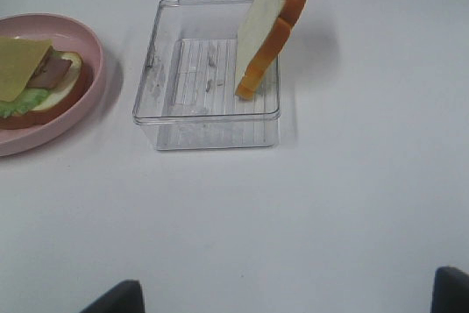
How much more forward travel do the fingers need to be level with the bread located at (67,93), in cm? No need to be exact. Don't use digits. Thirty-six centimetres.
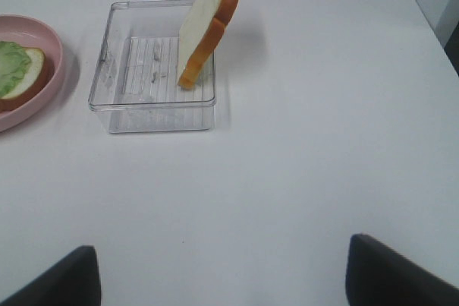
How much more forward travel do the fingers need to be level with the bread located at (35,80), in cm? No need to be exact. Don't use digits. Thirty-six centimetres.
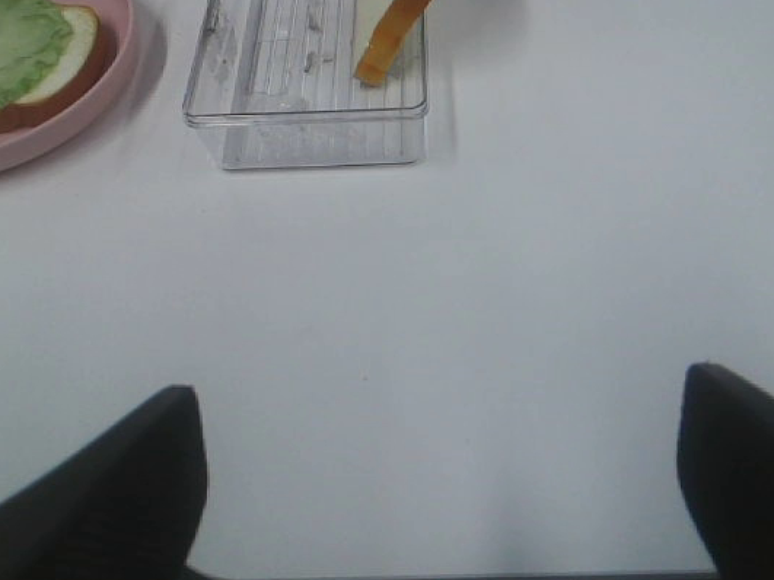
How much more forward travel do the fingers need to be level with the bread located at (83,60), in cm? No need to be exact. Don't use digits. Thirty-seven centimetres.
